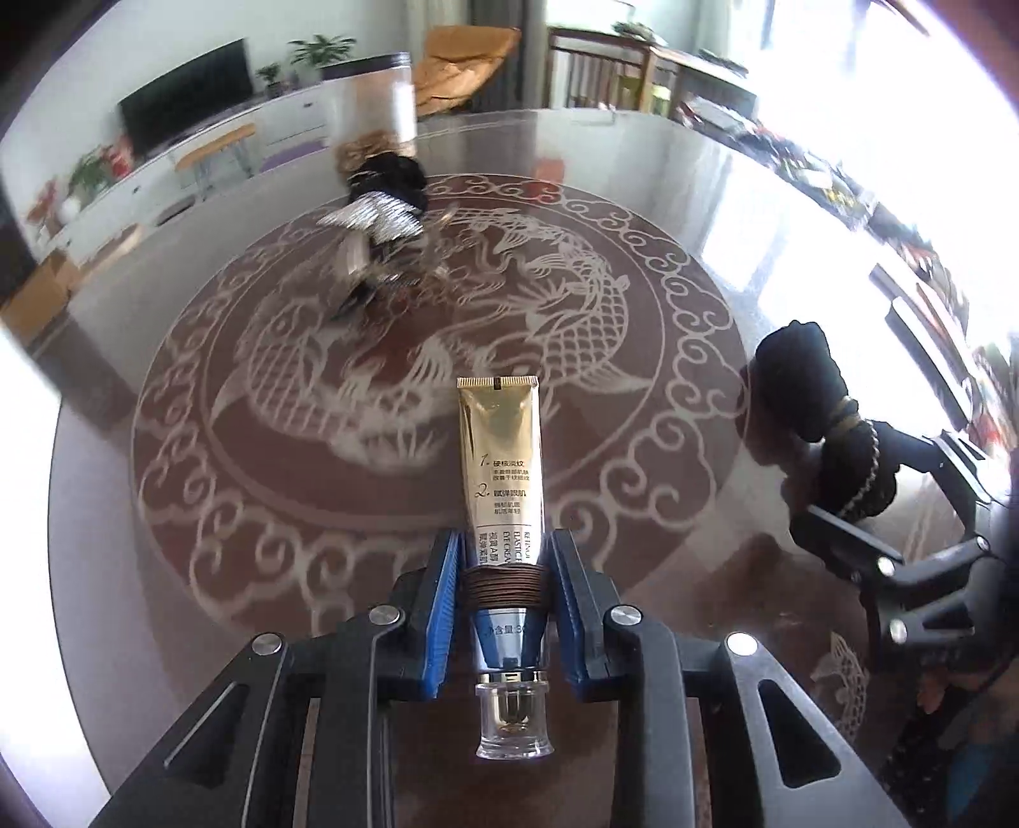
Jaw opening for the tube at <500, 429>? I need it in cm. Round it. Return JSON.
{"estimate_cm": 2}
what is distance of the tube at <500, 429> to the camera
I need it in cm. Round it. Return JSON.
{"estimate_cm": 12}
